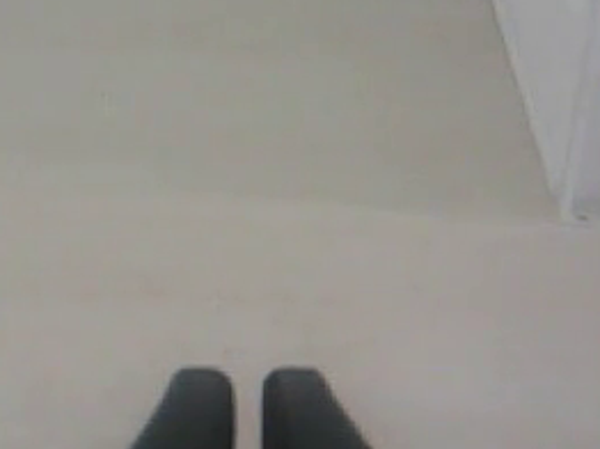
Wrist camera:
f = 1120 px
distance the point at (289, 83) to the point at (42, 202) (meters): 0.153
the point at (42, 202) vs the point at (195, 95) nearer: point at (42, 202)
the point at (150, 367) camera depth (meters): 0.396
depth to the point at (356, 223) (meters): 0.471
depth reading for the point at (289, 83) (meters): 0.571
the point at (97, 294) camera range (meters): 0.429
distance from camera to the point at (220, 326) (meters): 0.415
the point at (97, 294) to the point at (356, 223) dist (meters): 0.113
